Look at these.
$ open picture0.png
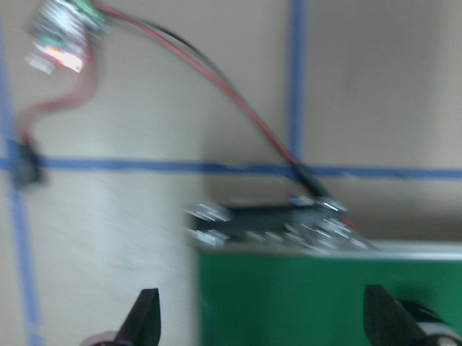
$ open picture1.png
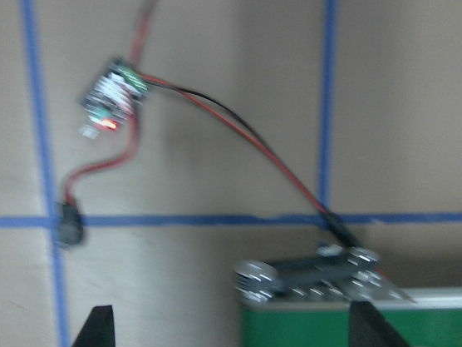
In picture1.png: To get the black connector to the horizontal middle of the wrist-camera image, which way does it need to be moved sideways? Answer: Right.
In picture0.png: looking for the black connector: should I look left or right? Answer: Left.
